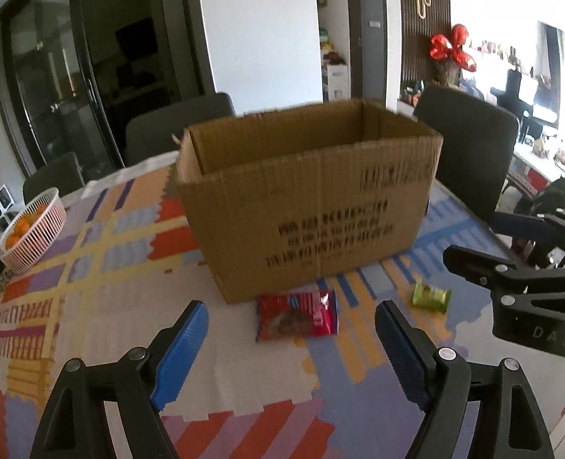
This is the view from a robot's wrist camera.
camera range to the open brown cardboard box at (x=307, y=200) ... 189 millimeters
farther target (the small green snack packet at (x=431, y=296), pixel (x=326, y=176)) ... the small green snack packet at (x=431, y=296)
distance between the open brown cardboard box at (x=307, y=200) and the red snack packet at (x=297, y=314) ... 108 millimeters
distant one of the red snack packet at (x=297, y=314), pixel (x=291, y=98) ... pixel (x=291, y=98)
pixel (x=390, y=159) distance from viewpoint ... 181 millimeters
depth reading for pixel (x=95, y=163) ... 1336 millimeters
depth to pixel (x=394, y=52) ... 1855 millimeters
